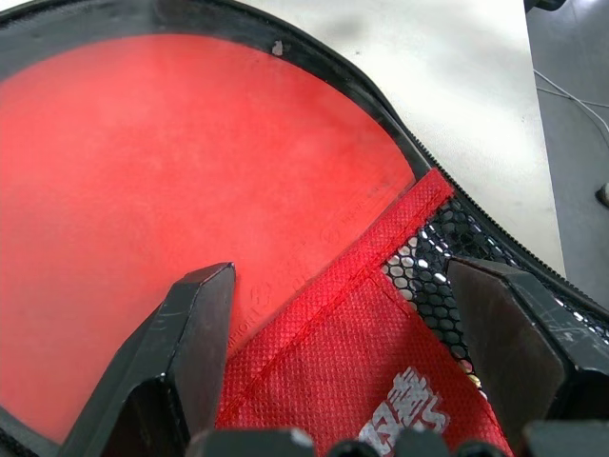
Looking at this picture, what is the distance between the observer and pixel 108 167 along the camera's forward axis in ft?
0.376

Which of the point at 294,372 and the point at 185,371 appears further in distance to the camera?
the point at 294,372

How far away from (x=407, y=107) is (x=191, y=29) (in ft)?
0.329

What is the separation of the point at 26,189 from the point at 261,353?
0.276ft

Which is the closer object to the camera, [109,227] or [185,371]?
[185,371]

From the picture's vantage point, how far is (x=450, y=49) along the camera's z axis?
0.200 metres

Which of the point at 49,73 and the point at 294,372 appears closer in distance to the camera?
the point at 294,372

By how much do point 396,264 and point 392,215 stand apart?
0.63 inches

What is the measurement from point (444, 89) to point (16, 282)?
0.190 metres

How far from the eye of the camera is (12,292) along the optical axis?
9.5 centimetres

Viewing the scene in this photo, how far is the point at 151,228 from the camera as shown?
0.356 feet

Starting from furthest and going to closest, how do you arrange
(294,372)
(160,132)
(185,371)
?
(160,132), (294,372), (185,371)

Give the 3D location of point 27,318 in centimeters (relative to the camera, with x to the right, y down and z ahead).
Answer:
(-7.0, 2.2, 9.2)

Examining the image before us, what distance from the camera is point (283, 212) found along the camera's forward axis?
119 millimetres

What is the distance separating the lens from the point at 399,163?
0.439 feet

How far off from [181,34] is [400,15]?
129mm

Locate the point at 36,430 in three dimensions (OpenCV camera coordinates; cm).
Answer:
(-5.9, 4.4, 8.1)

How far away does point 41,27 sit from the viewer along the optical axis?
13.1cm

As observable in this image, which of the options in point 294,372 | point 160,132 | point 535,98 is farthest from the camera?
point 535,98

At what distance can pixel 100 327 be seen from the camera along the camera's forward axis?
0.309 ft

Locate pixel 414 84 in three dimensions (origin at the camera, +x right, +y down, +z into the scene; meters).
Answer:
(0.054, -0.073, 0.183)

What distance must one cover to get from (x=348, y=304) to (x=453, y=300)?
0.031 meters

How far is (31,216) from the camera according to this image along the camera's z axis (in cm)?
10.5
